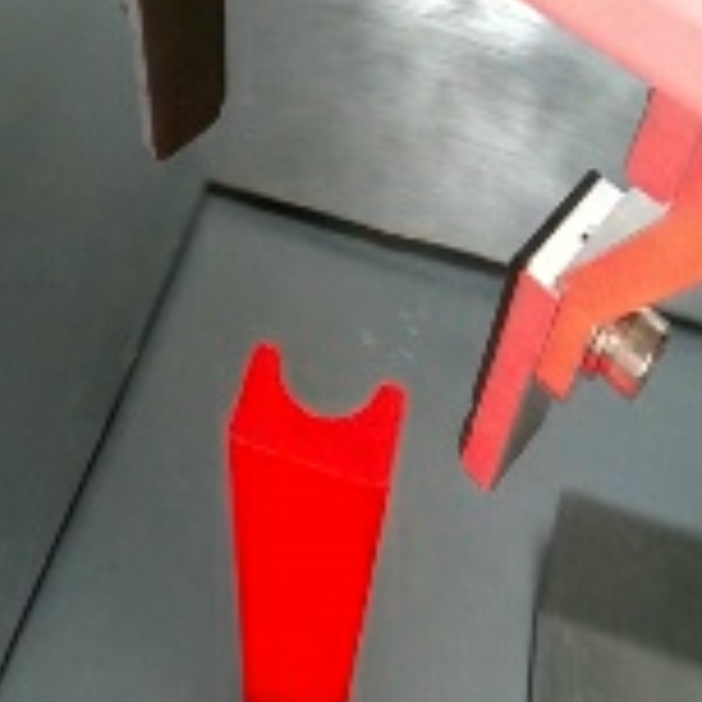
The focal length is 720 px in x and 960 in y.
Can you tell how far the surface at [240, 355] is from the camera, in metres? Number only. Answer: 0.367
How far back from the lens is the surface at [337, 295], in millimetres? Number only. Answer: 394
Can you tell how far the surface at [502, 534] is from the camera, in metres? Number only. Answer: 0.331
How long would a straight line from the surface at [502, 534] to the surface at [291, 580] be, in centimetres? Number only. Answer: 15.9
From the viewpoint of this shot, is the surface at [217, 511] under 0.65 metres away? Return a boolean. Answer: true
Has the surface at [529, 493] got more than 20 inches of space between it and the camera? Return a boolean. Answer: false
